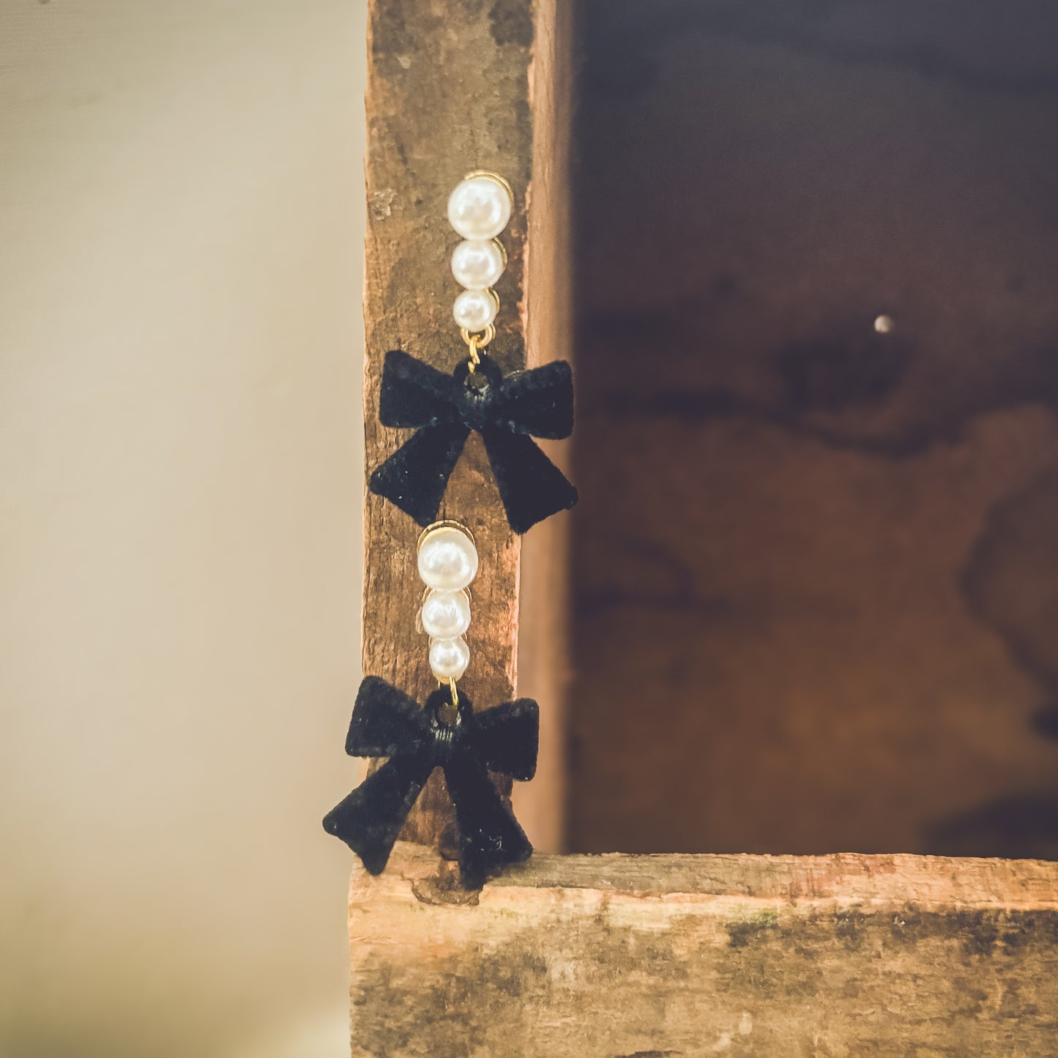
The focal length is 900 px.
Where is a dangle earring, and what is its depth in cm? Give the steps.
Location: (438, 734)
Edge pixels: (451, 522), (463, 884)
Size in pixels = √((463 - 451)² + (884 - 522)²) = 362 px
Real size ≈ 5.2 cm
Depth = focal length × real size / size in pixels = 900 × 5.2 / 362 = 12.9 cm
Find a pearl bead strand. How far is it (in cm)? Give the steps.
Location: (447, 596)
Edge pixels: (446, 522), (447, 680)
Size in pixels = √((447 - 446)² + (680 - 522)²) = 158 px
Real size ≈ 2.2 cm
Depth = focal length × real size / size in pixels = 900 × 2.2 / 158 = 12.5 cm
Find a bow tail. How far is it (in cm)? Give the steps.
Location: (482, 823)
Edge pixels: (461, 756), (497, 870)
Size in pixels = √((497 - 461)² + (870 - 756)²) = 120 px
Real size ≈ 1.7 cm
Depth = focal length × real size / size in pixels = 900 × 1.7 / 120 = 12.8 cm
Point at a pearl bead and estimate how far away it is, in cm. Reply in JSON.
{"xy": [447, 559], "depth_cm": 12.5}
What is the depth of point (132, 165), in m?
0.181
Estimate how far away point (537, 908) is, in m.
0.132
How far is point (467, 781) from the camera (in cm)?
13.0
